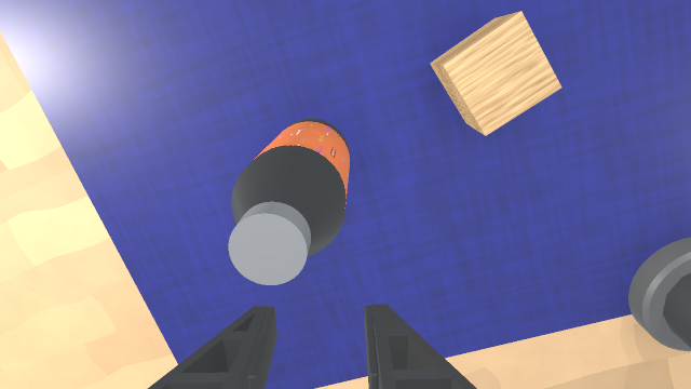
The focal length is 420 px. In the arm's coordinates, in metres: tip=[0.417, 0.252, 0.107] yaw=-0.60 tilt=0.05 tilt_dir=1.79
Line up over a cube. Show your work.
Cube: at (497, 72)
Going straight down, the gripper lands at: (333, 236)
Gap right in the picture ≈ 0.090 m
Gap up in the picture ≈ 0.072 m
Picture right, in the arm's axes = (cos(yaw), sin(yaw)) = (cos(-0.60), sin(-0.60)) = (0.825, -0.565)
Picture up, in the arm's axes = (-sin(yaw), cos(yaw)) = (0.565, 0.825)
Move = gap right * picture right + gap up * picture up = 0.090 * (0.825, -0.565) + 0.072 * (0.565, 0.825) = (0.115, 0.009) m
Goal = tip + move = (0.417, 0.252) + (0.115, 0.009) = (0.532, 0.261) m
Distance to move = sqrt(0.115^2 + 0.009^2) = 0.115 m
Lined up before moving (within 0.02 m)? 0.115 >= 0.02, so no
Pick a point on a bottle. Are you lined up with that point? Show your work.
Bottle: at (289, 200)
Going straight down, the gripper lands at: (333, 236)
Gap right in the picture ≈ -0.015 m
Gap up in the picture ≈ 0.027 m
Picture right, in the arm's axes = (cos(yaw), sin(yaw)) = (cos(-0.60), sin(-0.60)) = (0.825, -0.565)
Picture up, in the arm's axes = (-sin(yaw), cos(yaw)) = (0.565, 0.825)
Move = gap right * picture right + gap up * picture up = -0.015 * (0.825, -0.565) + 0.027 * (0.565, 0.825) = (0.003, 0.031) m
Goal = tip + move = (0.417, 0.252) + (0.003, 0.031) = (0.420, 0.283) m
Distance to move = sqrt(0.003^2 + 0.031^2) = 0.031 m
Lined up (within 0.02 m)? 0.031 >= 0.02, so no
